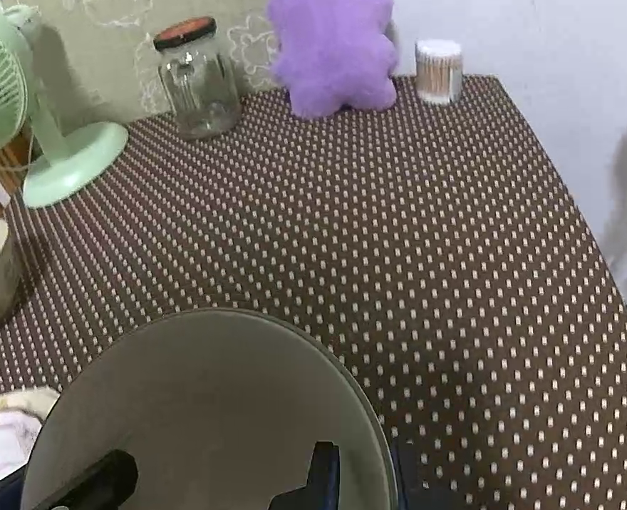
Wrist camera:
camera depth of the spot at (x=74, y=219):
465 mm.
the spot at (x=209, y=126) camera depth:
498 mm.
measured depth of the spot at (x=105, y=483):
123 mm.
